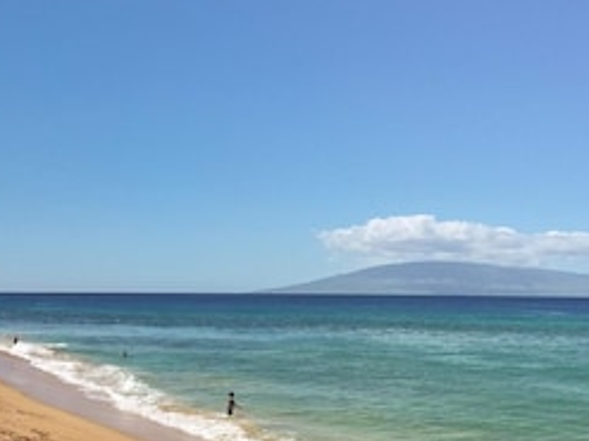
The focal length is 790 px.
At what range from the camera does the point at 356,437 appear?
24.4 metres

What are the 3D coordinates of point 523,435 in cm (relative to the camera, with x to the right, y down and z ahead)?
(732, 684, 2396)

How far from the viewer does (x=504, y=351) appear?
59.7m

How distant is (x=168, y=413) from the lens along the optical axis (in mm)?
30005

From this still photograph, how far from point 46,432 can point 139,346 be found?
1673 inches

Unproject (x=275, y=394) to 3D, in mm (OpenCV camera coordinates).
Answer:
(-823, 7908, 34916)

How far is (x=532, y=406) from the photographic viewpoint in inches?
1167

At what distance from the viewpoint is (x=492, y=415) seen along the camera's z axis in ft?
91.1

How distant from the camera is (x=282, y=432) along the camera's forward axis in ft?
83.7

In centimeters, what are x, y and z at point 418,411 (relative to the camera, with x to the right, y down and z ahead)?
(477, 732, 2916)

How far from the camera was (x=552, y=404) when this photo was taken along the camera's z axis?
3015cm

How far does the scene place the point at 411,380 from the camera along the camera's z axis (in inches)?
1557

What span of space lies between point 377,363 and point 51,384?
19.9 m

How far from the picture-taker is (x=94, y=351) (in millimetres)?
60154
